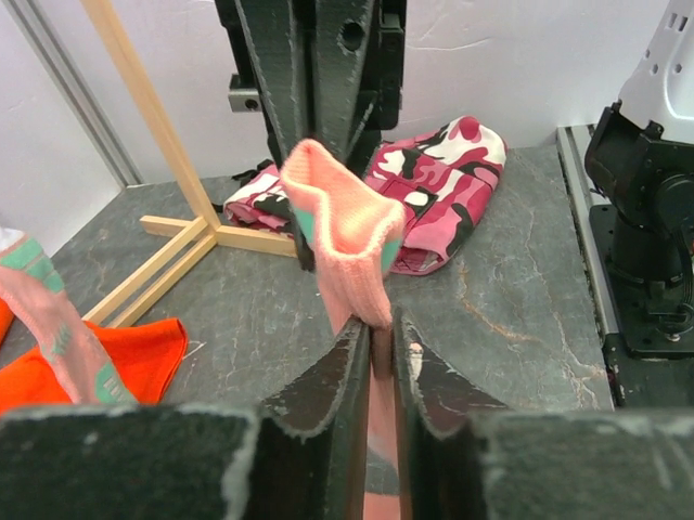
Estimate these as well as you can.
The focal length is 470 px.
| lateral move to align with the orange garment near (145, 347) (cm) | left 23 |
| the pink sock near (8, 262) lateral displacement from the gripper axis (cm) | left 23 |
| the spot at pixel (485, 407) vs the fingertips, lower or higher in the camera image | lower |
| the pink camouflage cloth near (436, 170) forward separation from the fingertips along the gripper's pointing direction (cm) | 37 |
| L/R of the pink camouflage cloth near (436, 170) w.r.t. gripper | right |
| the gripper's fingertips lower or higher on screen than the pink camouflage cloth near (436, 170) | lower |
